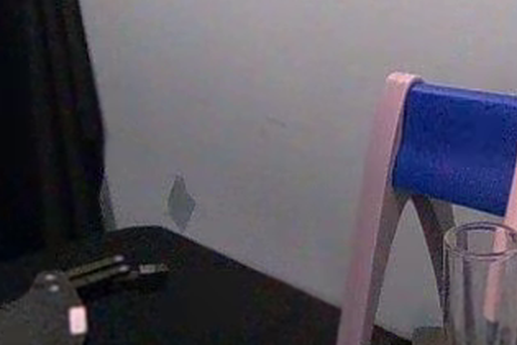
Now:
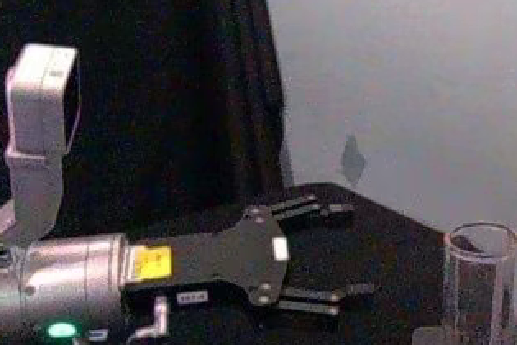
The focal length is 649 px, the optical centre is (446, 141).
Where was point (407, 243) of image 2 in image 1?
[235, 298]
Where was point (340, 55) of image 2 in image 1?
[166, 91]
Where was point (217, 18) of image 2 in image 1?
[23, 47]
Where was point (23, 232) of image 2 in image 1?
out of view
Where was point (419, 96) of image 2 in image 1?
[250, 138]
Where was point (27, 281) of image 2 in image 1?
out of view
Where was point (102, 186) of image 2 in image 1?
out of view
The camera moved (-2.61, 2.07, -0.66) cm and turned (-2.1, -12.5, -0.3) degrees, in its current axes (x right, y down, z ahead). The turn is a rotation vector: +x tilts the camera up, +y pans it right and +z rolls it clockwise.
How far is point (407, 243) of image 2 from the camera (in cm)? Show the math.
In image 1: (235, 298)
Lens distortion: small
Corrected for the turn = (235, 298) rotated by (2.1, 12.5, 0.3) degrees = (384, 266)
Disparity in x = 384 - 407 = -23 px
Pixels from centre = 384 - 446 = -62 px
Depth = (focal length * move right - pixels from centre * move ahead) / disparity = (649 * (-2.61) - (-62) * (-0.66)) / (-23) = (-1693.89 - 40.92) / (-23) = -1734.81 / (-23) = 75.4 cm
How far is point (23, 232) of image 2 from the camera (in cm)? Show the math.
In image 1: out of view, so can't triangulate
Depth by eye ≈ 34.6 cm
